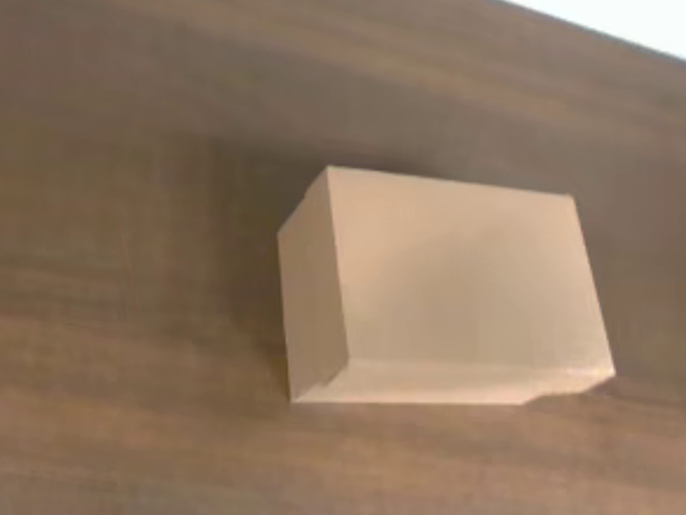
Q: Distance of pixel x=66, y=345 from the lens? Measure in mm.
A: 483 mm
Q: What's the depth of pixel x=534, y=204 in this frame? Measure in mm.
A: 558 mm
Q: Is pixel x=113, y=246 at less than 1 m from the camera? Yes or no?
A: Yes
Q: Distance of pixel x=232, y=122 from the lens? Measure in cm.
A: 60.9 cm
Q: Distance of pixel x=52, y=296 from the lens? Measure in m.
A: 0.493 m
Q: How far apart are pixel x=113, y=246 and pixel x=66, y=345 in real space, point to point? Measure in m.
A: 0.079 m
